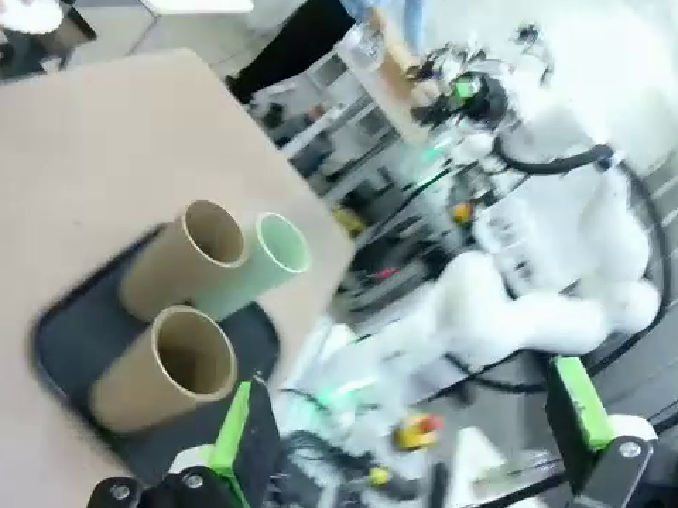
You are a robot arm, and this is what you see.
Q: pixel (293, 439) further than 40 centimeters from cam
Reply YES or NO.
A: YES
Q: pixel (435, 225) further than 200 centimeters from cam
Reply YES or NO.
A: YES
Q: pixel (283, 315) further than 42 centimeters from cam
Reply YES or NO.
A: YES
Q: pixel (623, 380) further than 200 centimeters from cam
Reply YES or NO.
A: YES
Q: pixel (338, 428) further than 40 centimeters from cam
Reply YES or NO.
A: YES
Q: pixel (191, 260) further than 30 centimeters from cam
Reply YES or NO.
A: YES
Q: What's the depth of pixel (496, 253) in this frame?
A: 244.3 centimeters
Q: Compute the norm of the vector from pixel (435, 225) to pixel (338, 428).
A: 157.7 centimeters
